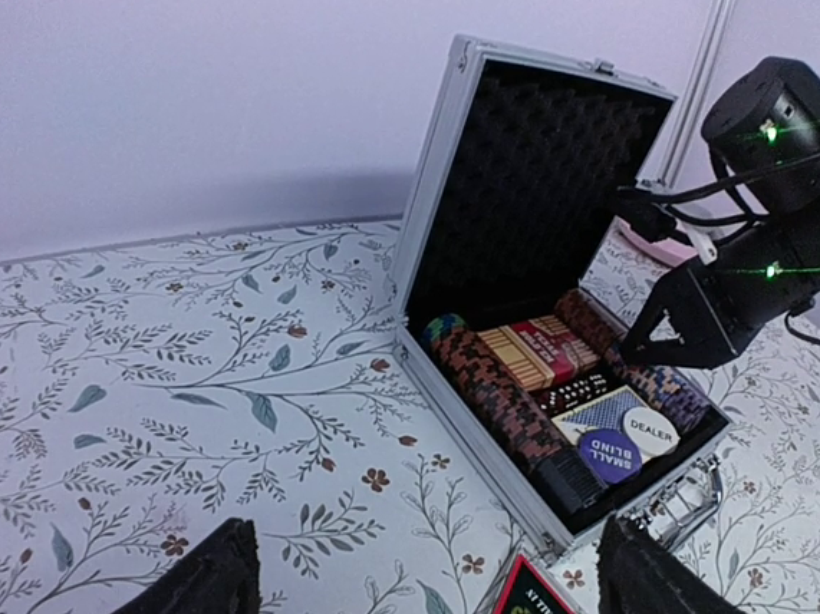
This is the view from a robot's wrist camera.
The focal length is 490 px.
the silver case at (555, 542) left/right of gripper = right
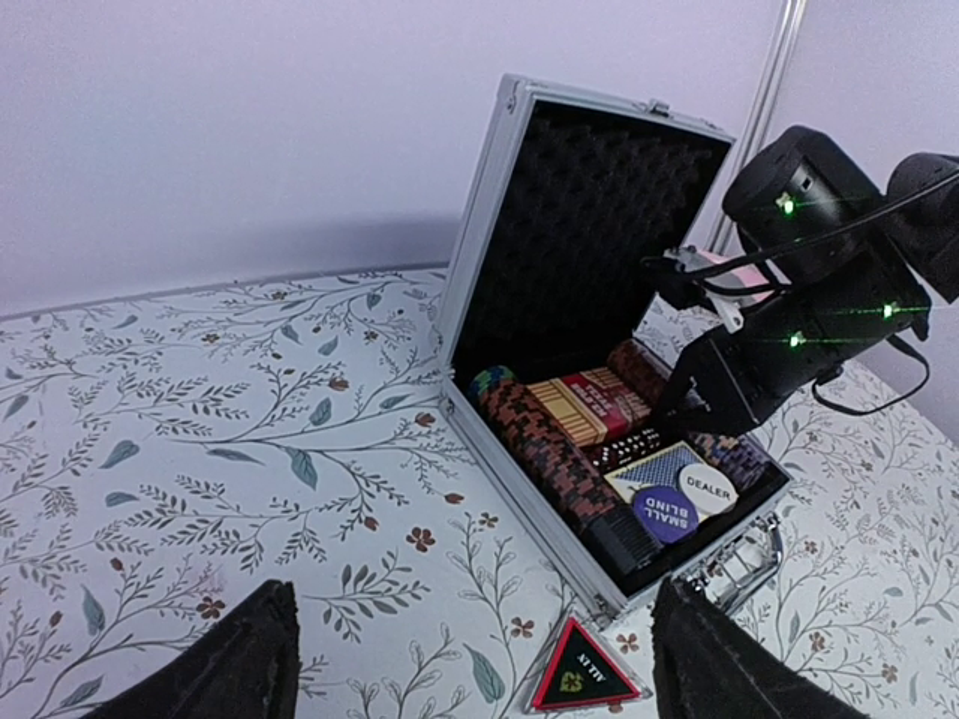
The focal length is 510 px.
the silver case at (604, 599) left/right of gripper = right
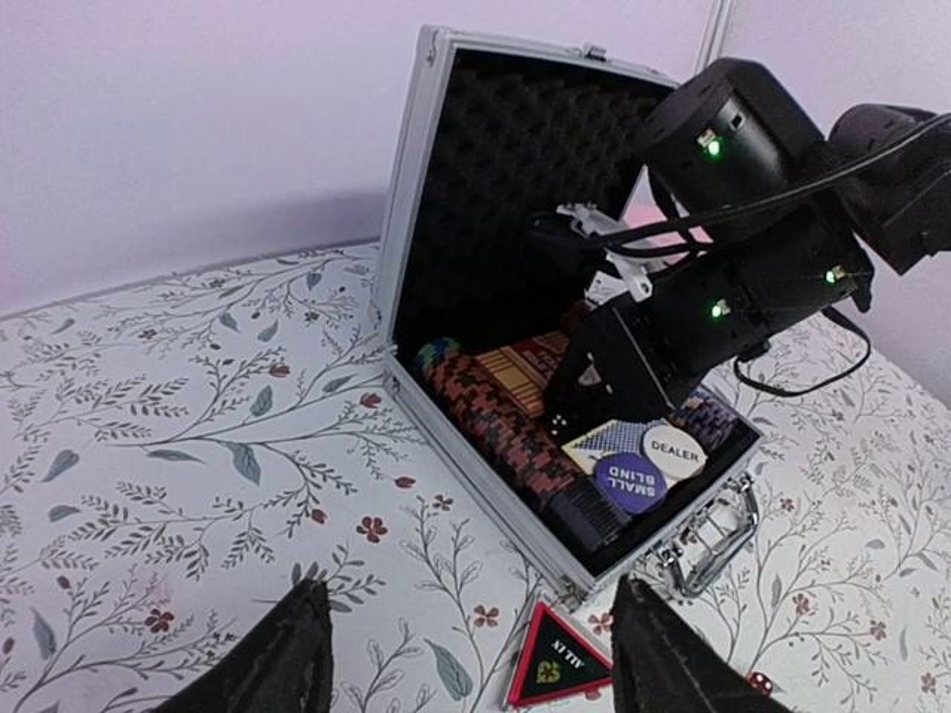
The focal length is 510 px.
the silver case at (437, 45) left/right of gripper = left
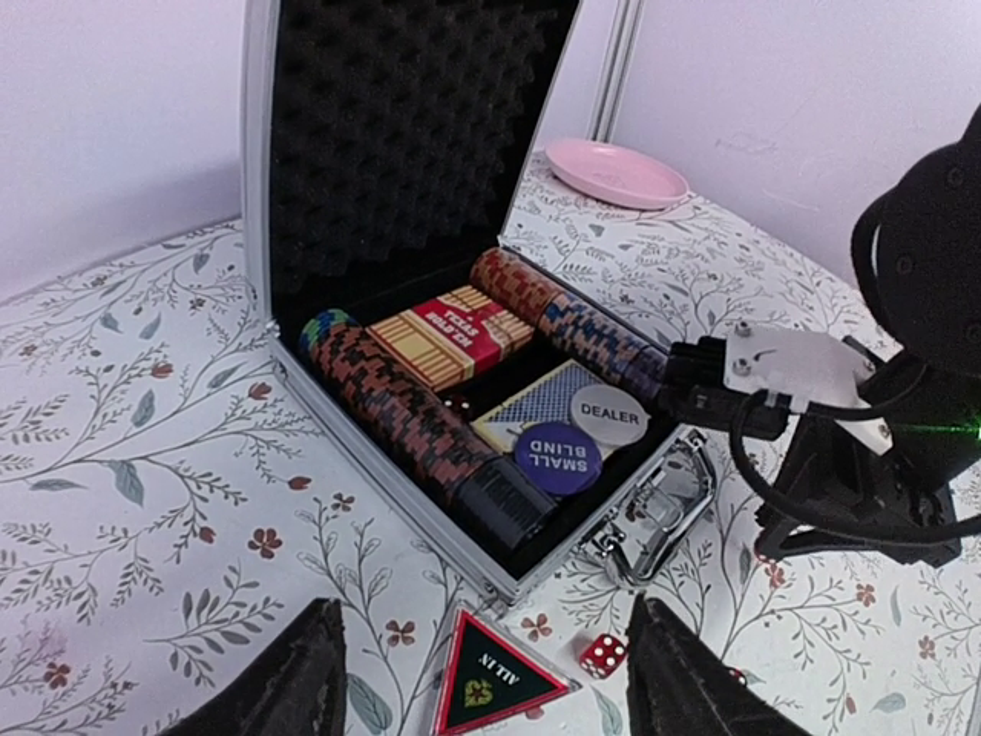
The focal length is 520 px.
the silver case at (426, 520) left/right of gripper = left
